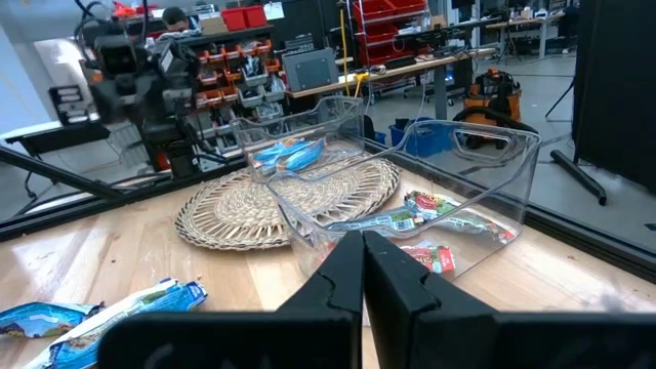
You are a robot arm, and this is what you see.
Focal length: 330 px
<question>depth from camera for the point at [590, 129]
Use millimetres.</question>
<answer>Around 2241 mm.</answer>
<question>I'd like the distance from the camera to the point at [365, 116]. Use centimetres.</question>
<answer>Around 72.6 cm.</answer>
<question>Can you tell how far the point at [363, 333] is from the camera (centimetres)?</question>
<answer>Around 28.2 cm.</answer>
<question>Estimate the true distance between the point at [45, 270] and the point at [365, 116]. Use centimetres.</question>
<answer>Around 61.9 cm.</answer>
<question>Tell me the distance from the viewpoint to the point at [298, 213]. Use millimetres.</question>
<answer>Around 286 mm.</answer>
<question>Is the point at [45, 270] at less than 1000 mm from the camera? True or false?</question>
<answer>True.</answer>
